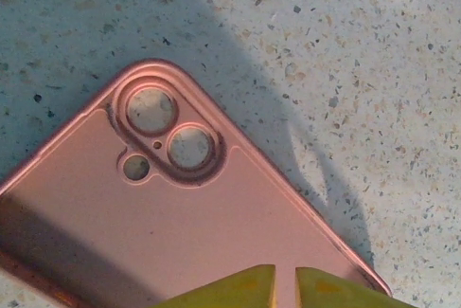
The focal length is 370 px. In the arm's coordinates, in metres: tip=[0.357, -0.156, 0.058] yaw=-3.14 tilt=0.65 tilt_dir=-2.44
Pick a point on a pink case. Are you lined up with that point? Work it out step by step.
Pink case: at (166, 218)
Going straight down, the gripper lands at: (220, 238)
Offset right in the picture ≈ -0.019 m
Offset up in the picture ≈ 0.009 m
Picture right, in the arm's axes = (cos(yaw), sin(yaw)) = (cos(-3.14), sin(-3.14)) = (-1.000, -0.002)
Picture up, in the arm's axes = (-sin(yaw), cos(yaw)) = (0.002, -1.000)
Move = offset right × picture right + offset up × picture up = -0.019 × (-1.000, -0.002) + 0.009 × (0.002, -1.000) = (0.019, -0.009) m
New position = tip + move = (0.357, -0.156) + (0.019, -0.009) = (0.376, -0.165) m
Length of the move = √(0.019² + (-0.009)²) = 0.021 m
Lined up (within 0.02 m)? 0.021 ≥ 0.02, so no
